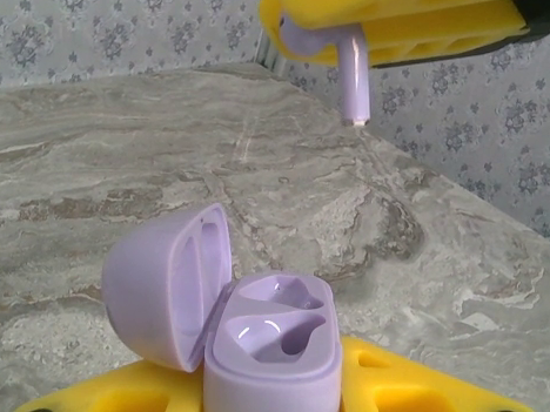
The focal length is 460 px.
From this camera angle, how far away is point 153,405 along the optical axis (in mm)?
68

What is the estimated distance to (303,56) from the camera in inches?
4.02

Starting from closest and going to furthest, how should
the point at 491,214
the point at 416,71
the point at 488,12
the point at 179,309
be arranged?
the point at 179,309 → the point at 488,12 → the point at 491,214 → the point at 416,71

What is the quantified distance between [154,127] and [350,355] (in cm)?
47.6

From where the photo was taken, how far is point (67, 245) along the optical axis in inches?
13.56

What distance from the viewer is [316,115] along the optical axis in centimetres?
67.4

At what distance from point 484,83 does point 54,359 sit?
2.018 feet

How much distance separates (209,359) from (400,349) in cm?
32.4

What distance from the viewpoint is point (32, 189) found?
381 millimetres

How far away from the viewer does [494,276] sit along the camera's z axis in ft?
1.551

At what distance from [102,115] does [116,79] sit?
0.102 meters

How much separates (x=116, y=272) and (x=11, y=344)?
0.258 m

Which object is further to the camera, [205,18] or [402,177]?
[205,18]

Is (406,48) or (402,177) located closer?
(406,48)

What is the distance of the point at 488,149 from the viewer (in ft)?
2.166

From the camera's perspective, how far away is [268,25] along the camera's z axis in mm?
105

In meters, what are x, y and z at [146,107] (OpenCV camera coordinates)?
(-0.155, -0.119, 0.549)

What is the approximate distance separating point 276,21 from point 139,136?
42.1cm

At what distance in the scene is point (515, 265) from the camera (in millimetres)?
501

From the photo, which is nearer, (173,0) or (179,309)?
(179,309)

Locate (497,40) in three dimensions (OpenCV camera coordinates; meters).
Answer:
(0.060, -0.045, 0.123)

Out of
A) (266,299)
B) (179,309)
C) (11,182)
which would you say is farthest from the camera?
(11,182)

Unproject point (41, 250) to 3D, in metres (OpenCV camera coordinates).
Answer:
(-0.171, 0.033, 0.334)
